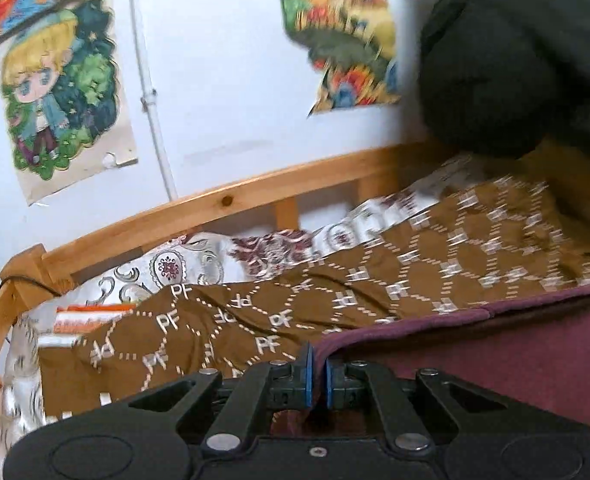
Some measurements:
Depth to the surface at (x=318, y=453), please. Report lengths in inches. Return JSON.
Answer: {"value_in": 2.1}
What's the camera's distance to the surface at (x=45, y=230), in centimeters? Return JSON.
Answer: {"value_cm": 49.4}
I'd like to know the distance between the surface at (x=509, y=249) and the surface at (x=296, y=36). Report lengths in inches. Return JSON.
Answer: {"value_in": 21.8}
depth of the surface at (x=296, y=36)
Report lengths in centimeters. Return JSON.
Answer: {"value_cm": 54.4}
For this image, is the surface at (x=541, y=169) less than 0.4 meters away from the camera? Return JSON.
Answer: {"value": false}
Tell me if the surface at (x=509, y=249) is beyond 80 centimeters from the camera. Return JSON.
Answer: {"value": false}
